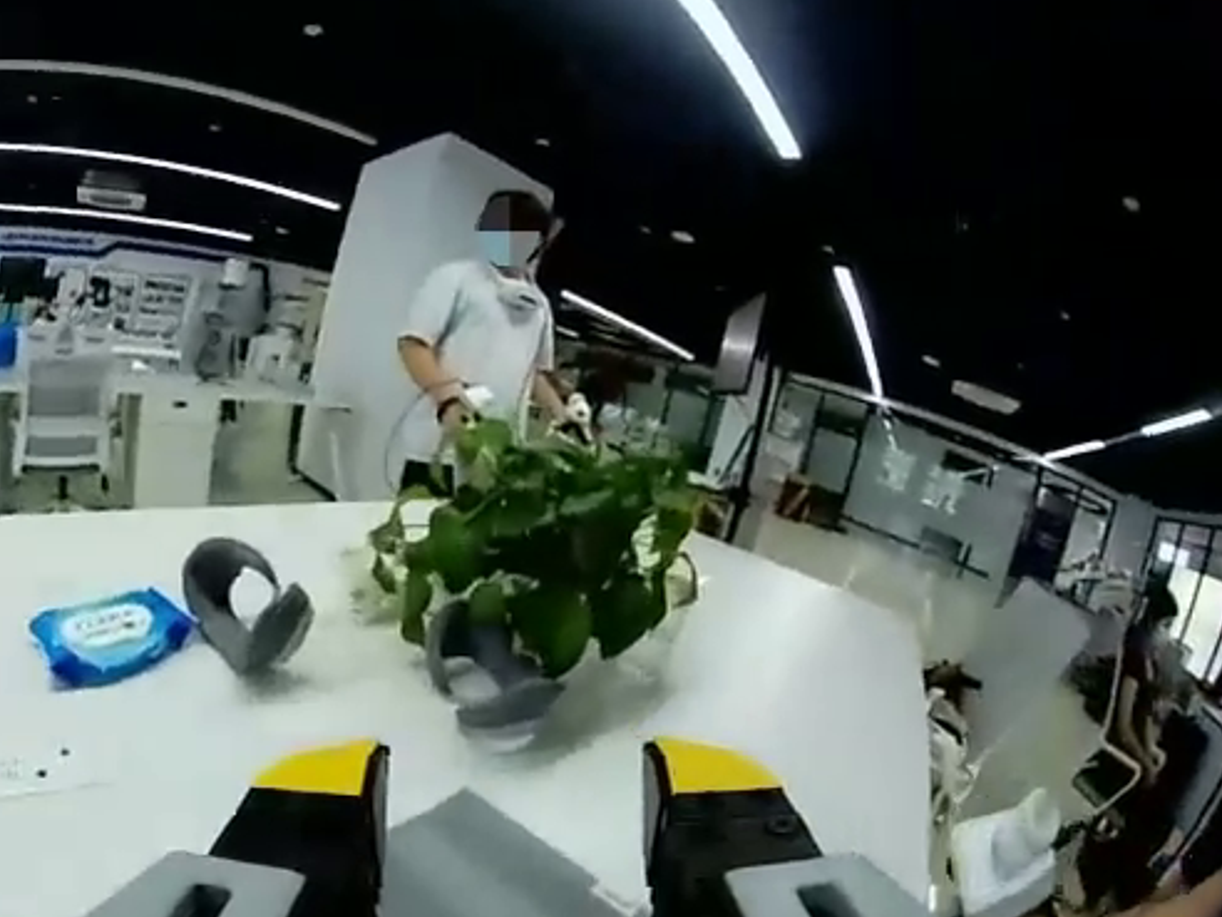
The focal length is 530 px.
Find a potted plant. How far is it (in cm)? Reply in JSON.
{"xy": [550, 552], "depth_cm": 52.5}
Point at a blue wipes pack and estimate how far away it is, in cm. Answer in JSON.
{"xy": [98, 644], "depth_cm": 36.8}
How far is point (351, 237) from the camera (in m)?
3.466
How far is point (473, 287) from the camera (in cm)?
152.0
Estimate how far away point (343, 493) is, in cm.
314.2
